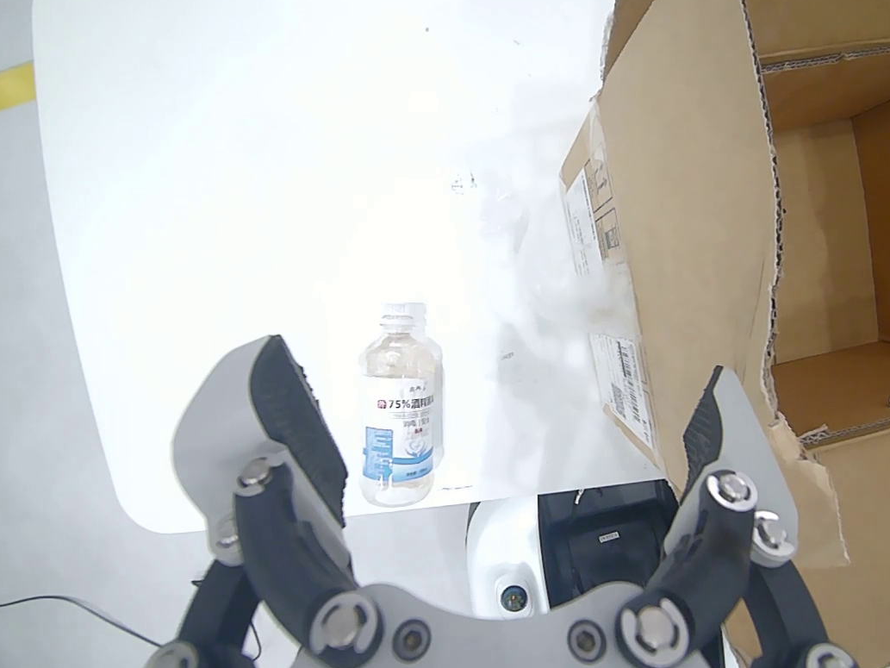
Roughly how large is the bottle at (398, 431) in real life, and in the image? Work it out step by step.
True size ≈ 17.6 cm
Edges: (398, 303), (398, 505)
Apparent size = 505 - 303 = 202 px
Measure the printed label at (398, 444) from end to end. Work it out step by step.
True size ≈ 8.9 cm
Edges: (398, 378), (398, 481)
Apparent size = 481 - 378 = 103 px
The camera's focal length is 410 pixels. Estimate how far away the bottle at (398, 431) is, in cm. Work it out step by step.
Depth = focal length · true size / apparent size = 410 · 17.6 / 202 = 35.7 cm
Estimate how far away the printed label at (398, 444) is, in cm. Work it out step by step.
Depth = focal length · true size / apparent size = 410 · 8.9 / 103 = 35.4 cm
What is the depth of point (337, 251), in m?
0.39
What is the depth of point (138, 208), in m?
0.37
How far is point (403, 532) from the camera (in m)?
1.07
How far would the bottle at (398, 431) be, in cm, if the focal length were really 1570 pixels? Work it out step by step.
Depth = focal length · true size / apparent size = 1570 · 17.6 / 202 = 136.8 cm
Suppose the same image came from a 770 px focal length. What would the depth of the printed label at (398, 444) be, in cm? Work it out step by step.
Depth = focal length · true size / apparent size = 770 · 8.9 / 103 = 66.5 cm
